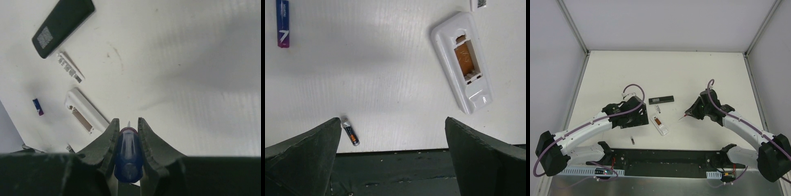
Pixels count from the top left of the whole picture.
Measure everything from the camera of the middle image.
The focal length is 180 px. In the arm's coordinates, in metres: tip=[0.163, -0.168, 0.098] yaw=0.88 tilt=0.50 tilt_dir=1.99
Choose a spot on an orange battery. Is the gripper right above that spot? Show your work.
Orange battery: pixel (351, 133)
Where the gripper would land: (380, 90)
Offset right in the picture ≈ -0.040 m
Offset up in the picture ≈ -0.057 m
Picture right, in the arm's axes = (cos(yaw), sin(yaw)) = (cos(0.88), sin(0.88)) = (0.637, 0.771)
Picture up, in the arm's axes = (-sin(yaw), cos(yaw)) = (-0.771, 0.637)
Move = offset right * picture right + offset up * picture up = -0.040 * (0.637, 0.771) + (-0.057) * (-0.771, 0.637) = (0.018, -0.067) m
New position = tip + move = (0.163, -0.168) + (0.018, -0.067) = (0.181, -0.235) m
Distance to move = sqrt(0.018^2 + (-0.067)^2) = 0.069 m
Lined up (within 0.02 m)? 0.069 >= 0.02, so no
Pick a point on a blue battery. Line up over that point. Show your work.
Blue battery: pixel (282, 23)
Where the gripper would land: (380, 90)
Offset right in the picture ≈ -0.089 m
Offset up in the picture ≈ 0.076 m
Picture right, in the arm's axes = (cos(yaw), sin(yaw)) = (cos(0.88), sin(0.88)) = (0.637, 0.771)
Picture up, in the arm's axes = (-sin(yaw), cos(yaw)) = (-0.771, 0.637)
Move = offset right * picture right + offset up * picture up = -0.089 * (0.637, 0.771) + 0.076 * (-0.771, 0.637) = (-0.115, -0.020) m
New position = tip + move = (0.163, -0.168) + (-0.115, -0.020) = (0.048, -0.188) m
Distance to move = sqrt((-0.115)^2 + (-0.020)^2) = 0.117 m
Lined up already (within 0.02 m)? 0.117 >= 0.02, so no
